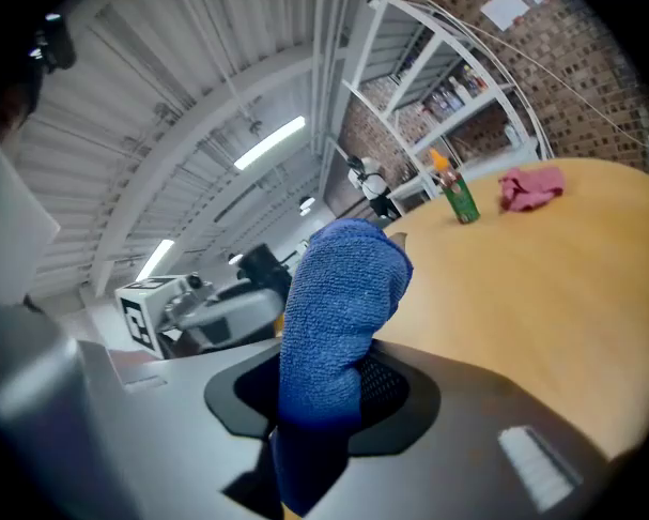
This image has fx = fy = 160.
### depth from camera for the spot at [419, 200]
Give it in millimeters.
Around 2421 millimeters

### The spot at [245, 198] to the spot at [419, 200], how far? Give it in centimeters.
Around 368.9 centimeters

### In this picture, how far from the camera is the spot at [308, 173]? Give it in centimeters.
Around 488.5 centimeters

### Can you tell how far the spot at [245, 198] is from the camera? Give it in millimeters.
Around 3489 millimeters

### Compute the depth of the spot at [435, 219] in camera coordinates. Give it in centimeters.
Around 43.9 centimeters

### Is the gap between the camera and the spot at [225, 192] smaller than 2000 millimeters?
No

